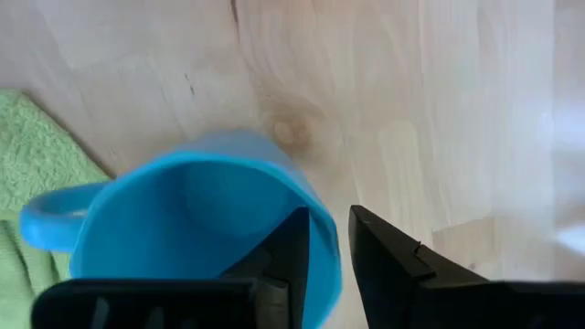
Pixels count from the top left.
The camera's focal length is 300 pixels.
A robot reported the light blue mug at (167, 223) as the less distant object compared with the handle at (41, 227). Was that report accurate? No.
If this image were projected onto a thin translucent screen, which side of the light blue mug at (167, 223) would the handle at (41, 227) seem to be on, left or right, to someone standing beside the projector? Left.
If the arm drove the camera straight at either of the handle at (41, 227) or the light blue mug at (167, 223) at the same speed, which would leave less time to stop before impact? The handle.
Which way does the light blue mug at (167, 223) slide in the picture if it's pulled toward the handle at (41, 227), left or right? Left.
